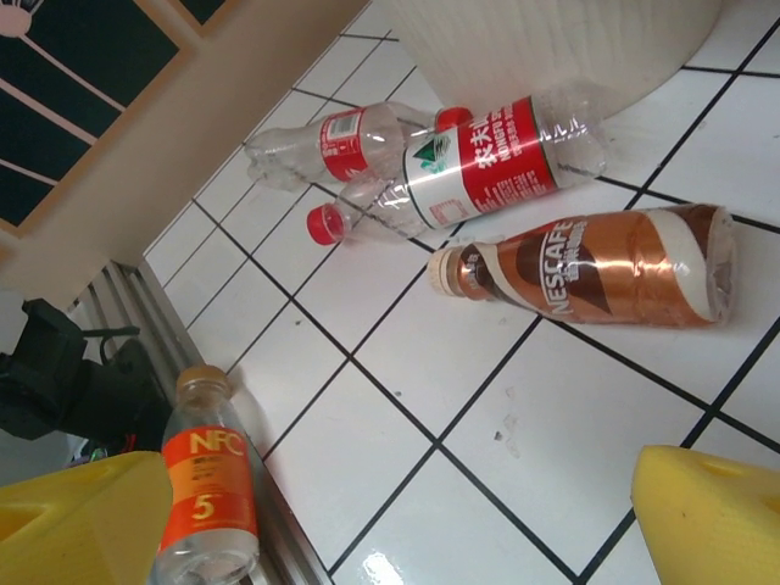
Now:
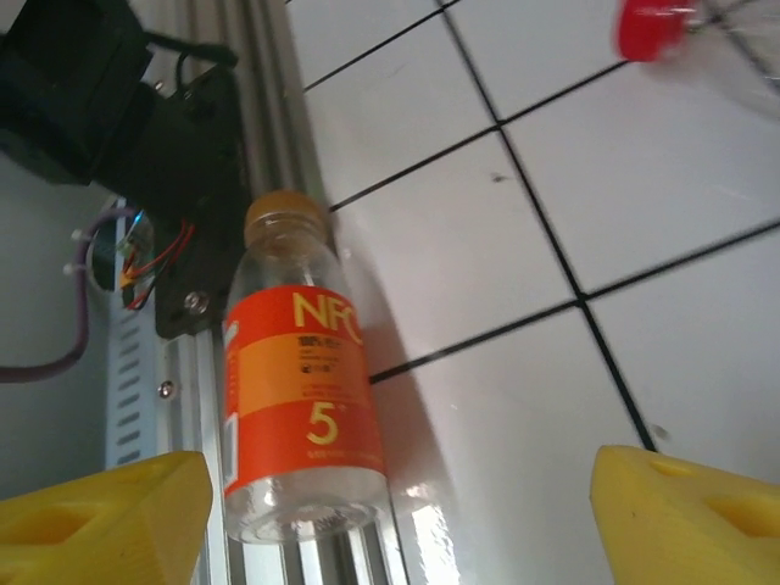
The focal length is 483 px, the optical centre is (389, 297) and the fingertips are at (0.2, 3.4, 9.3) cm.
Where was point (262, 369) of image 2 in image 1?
[177, 480]
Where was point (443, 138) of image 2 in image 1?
[266, 317]
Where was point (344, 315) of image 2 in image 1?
[225, 439]
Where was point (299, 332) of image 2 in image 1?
[193, 456]
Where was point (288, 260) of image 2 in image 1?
[203, 408]
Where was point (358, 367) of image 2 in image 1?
[236, 469]
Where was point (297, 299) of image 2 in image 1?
[193, 436]
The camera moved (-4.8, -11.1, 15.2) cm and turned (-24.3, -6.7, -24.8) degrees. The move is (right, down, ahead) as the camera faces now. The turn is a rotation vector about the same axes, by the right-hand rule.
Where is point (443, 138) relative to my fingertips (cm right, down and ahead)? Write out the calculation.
In image 1: (266, 317)
Lens distortion: small
With the camera's turn undone = (266, 317) rotated by (24.3, 6.7, 24.8) degrees = (365, 64)
Parallax in x = 365 - 443 = -78 px
Pixels from centre = 365 - 389 = -24 px
Depth = (focal length * move right - pixels from centre * move ahead) / parallax = (483 * (-4.8) - (-24) * 15.2) / (-78) = (-2318.4 - (-364.8)) / (-78) = -1953.6 / (-78) = 25.0 cm
Right of the camera = (x - centre x) * depth / focal length = (443 - 389) * 25.0 / 483 = 2.8 cm
Down from the camera = (y - centre y) * depth / focal length = (138 - 297) * 25.0 / 483 = -8.2 cm
Offset = (right, down, depth) - fingertips = (2.8, -8.2, 25.0) - (0.2, 3.4, 9.3) = (2.6, -11.6, 15.7) cm
Between the fingers? no
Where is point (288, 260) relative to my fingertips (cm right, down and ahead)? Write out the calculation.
In image 1: (203, 408)
Lens distortion: small
With the camera's turn undone = (203, 408) rotated by (24.3, 6.7, 24.8) degrees = (276, 130)
Parallax in y = 130 - 260 = -130 px
Pixels from centre = 130 - 297 = -167 px
Depth = (focal length * move down - pixels from centre * move ahead) / parallax = (483 * (-11.1) - (-167) * 15.2) / (-130) = (-5361.3 - (-2538.4)) / (-130) = -2822.9 / (-130) = 21.7 cm
Right of the camera = (x - centre x) * depth / focal length = (288 - 389) * 21.7 / 483 = -4.5 cm
Down from the camera = (y - centre y) * depth / focal length = (260 - 297) * 21.7 / 483 = -1.7 cm
Offset = (right, down, depth) - fingertips = (-4.5, -1.7, 21.7) - (0.2, 3.4, 9.3) = (-4.7, -5.1, 12.4) cm
Between the fingers? no
